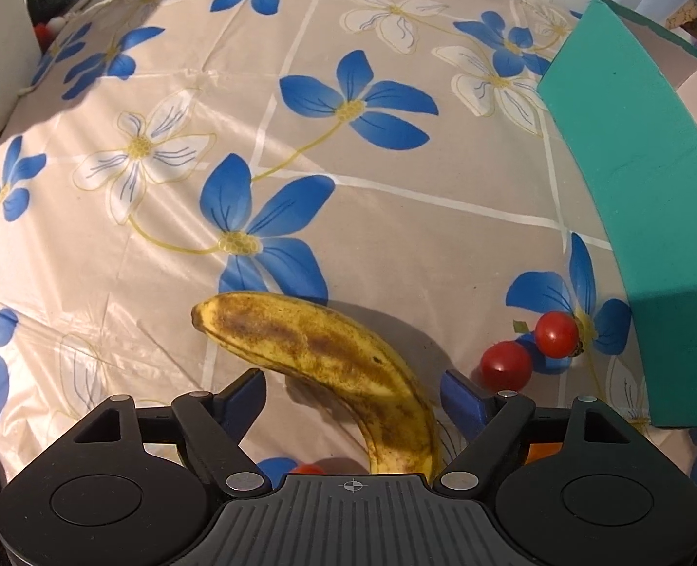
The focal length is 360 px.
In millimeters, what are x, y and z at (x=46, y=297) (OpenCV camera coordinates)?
(-197, 8, 178)

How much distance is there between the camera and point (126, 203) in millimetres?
197

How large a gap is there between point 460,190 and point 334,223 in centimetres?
8.1

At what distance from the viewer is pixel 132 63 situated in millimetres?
233

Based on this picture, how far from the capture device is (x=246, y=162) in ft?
0.69

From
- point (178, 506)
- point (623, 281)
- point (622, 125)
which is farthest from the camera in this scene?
point (623, 281)

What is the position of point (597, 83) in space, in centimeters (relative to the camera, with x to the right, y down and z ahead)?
(17.1, -13.8, 17.9)

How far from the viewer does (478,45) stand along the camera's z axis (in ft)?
0.84

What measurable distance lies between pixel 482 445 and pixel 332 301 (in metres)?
0.13

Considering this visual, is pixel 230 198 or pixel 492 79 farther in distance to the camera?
pixel 492 79

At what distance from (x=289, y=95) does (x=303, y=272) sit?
12.9 cm

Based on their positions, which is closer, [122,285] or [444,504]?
[444,504]

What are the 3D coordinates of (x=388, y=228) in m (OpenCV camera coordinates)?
(0.022, -0.031, 0.202)

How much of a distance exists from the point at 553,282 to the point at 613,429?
152mm

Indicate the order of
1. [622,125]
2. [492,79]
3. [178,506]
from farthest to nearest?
[492,79], [622,125], [178,506]

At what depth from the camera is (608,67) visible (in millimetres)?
163

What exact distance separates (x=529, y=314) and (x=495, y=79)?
19.2cm

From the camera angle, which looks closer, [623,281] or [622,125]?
[622,125]

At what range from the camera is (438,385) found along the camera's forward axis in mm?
180

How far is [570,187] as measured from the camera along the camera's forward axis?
0.727 feet

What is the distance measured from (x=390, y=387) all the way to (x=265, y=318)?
6.1 centimetres

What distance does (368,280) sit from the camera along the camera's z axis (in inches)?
7.60

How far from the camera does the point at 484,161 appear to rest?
0.22 m
